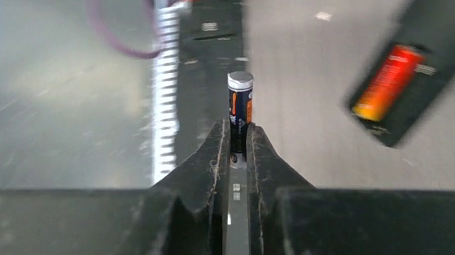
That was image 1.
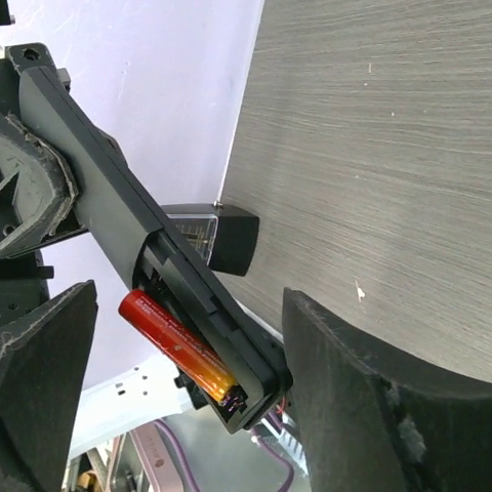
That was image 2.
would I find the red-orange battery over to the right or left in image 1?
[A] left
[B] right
[B] right
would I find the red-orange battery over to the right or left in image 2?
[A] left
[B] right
[A] left
